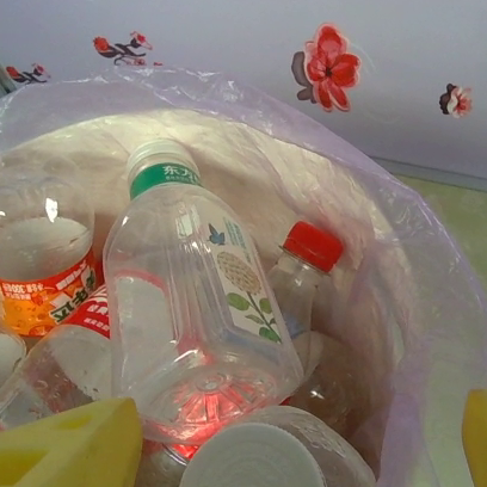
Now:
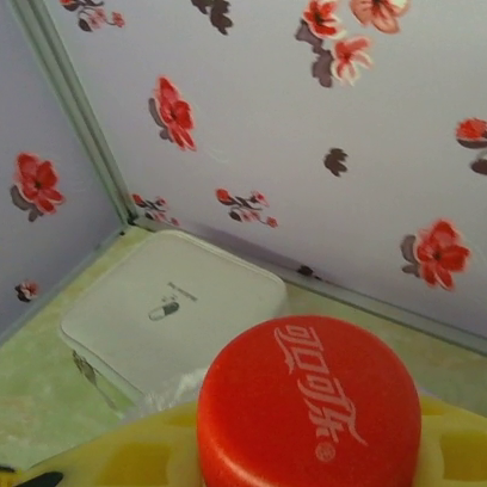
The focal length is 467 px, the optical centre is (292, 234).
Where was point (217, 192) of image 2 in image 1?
[95, 43]
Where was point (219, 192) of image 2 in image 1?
[97, 42]
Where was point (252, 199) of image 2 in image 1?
[133, 44]
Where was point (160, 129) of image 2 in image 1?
out of view
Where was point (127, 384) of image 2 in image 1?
hidden
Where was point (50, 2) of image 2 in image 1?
out of view
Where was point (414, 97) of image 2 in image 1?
out of view
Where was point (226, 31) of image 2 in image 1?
out of view
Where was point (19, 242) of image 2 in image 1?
out of view
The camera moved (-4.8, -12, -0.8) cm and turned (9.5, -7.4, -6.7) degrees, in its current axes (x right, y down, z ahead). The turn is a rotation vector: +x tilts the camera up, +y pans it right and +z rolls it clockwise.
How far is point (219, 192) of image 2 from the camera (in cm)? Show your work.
Match in image 1: (97, 42)
Lens distortion: small
Without the rotation = (97, 42) rotated by (-9.5, 7.4, 6.7) degrees = (190, 117)
Disparity in y = 117 - 192 = -75 px
Pixels from centre = 117 - 234 = -117 px
Depth = (focal length · move down - pixels from centre · move ahead) / disparity = (467 · (-12) - (-117) · (-0.8)) / (-75) = (-5604 - 93.6) / (-75) = -5697.6 / (-75) = 76.0 cm
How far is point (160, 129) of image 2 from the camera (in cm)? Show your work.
Match in image 1: out of view, so can't triangulate
Depth by eye ≈ 72.0 cm
